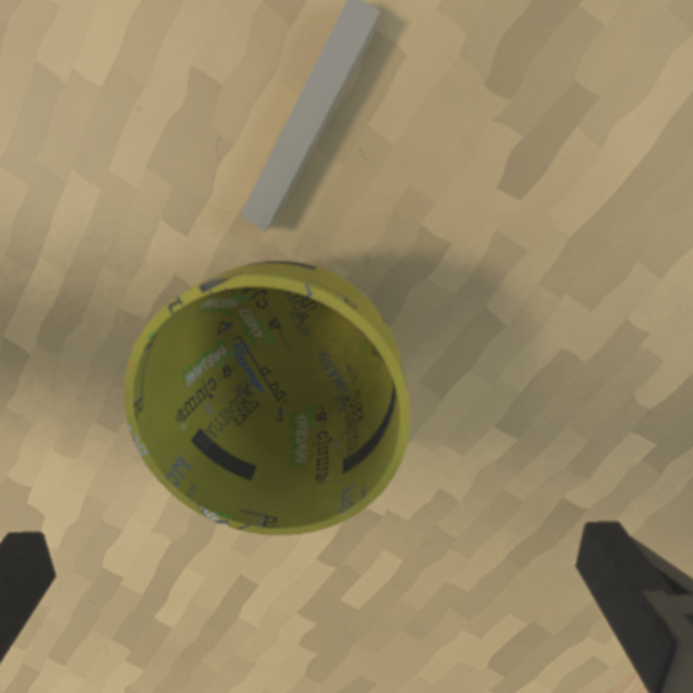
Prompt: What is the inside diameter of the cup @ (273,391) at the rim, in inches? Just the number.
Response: 2.5

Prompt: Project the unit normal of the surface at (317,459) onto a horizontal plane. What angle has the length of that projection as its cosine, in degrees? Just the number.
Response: 10

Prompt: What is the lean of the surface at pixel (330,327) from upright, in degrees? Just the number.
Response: 90

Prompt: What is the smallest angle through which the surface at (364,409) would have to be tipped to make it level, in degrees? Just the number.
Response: 73

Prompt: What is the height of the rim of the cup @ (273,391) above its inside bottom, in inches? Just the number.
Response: 2.0

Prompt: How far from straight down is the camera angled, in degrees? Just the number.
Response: 20

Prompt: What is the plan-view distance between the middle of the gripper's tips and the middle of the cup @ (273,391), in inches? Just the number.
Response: 0.8

